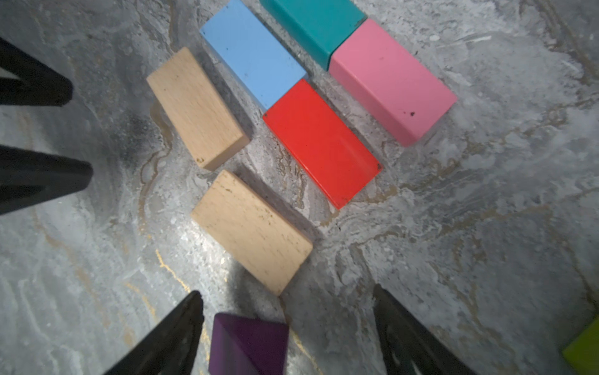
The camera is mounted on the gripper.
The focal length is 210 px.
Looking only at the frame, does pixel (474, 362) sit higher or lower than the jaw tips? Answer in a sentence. In the frame, pixel (474, 362) appears lower than the jaw tips.
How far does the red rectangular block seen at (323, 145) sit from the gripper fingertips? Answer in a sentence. I estimate 7.1 cm.
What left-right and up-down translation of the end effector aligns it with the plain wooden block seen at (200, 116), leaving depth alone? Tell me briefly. Approximately 4.8 cm left and 6.8 cm up.
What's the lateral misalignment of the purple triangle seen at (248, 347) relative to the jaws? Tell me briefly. 1.9 cm left, approximately.
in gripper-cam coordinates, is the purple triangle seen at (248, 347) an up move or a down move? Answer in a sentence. Camera frame says down.
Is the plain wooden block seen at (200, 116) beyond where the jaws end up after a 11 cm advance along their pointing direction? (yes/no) no
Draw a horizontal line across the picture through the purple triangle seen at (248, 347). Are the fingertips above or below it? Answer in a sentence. In the picture, the fingertips are above the purple triangle seen at (248, 347).
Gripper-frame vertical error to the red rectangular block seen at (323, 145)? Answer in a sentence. Go 5.7 cm up.
